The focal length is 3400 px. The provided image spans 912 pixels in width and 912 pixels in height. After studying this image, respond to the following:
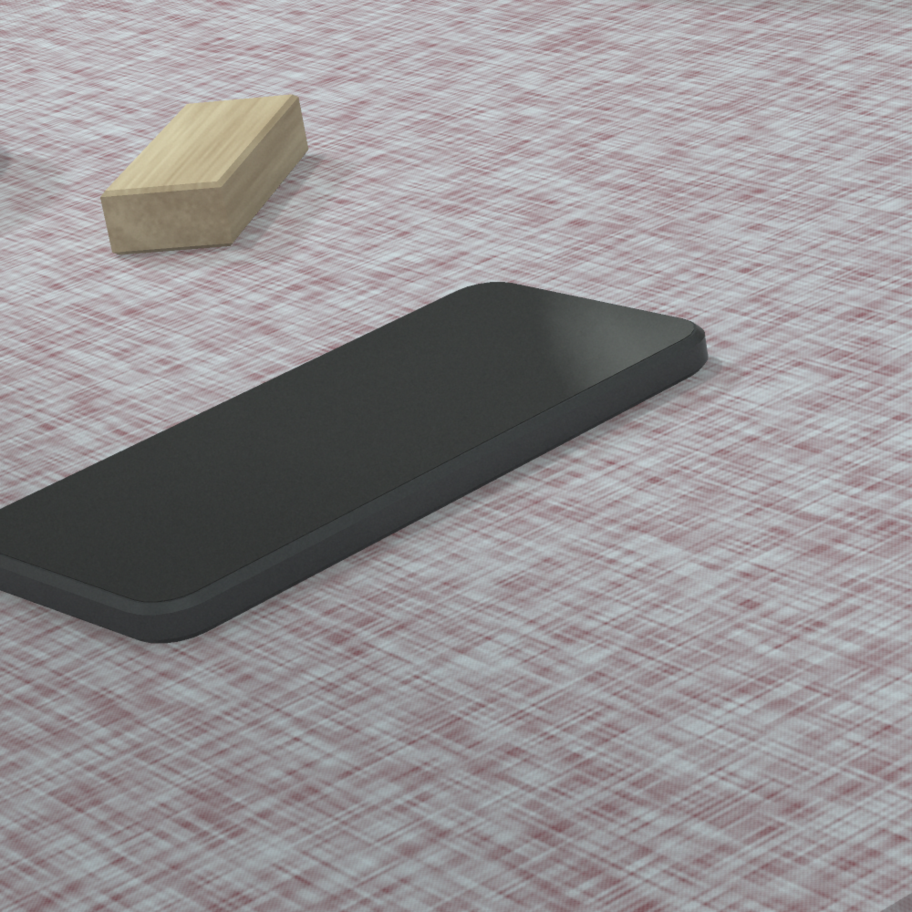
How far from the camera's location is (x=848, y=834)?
1.661 ft

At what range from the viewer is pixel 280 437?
669 millimetres

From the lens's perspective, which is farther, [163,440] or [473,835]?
[163,440]

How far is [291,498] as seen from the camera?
25.16 inches

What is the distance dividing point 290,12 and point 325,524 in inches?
15.81

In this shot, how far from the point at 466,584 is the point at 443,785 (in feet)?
0.247

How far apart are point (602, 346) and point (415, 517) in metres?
0.069

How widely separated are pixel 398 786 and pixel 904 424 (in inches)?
5.89

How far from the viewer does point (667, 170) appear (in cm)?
80.8

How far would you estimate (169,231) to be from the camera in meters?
0.810

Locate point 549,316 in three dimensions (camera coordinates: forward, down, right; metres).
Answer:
(0.706, -0.029, 0.019)

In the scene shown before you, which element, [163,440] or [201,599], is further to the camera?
[163,440]

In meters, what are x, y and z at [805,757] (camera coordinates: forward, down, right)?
(0.531, 0.047, 0.055)

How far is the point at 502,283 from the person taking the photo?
729 millimetres

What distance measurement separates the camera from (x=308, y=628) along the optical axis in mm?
604

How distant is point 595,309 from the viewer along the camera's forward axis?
70.5 centimetres

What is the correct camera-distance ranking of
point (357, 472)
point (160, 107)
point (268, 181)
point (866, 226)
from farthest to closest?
point (160, 107)
point (268, 181)
point (866, 226)
point (357, 472)
